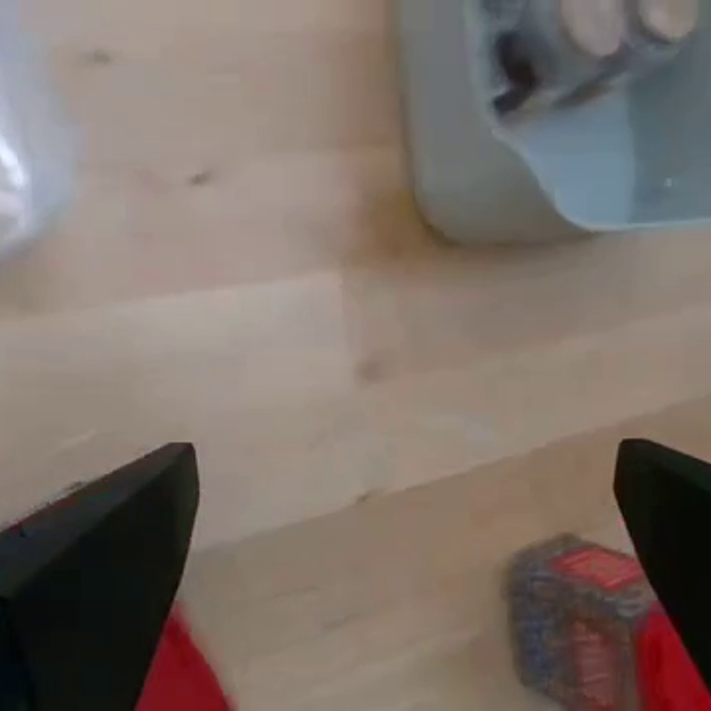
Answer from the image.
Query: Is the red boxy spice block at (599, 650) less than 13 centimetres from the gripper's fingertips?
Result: no
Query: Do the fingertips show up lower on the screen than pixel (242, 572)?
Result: no
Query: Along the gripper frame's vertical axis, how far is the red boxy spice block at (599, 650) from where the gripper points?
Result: down by 12.8 centimetres
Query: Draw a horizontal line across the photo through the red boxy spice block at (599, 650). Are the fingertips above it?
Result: yes
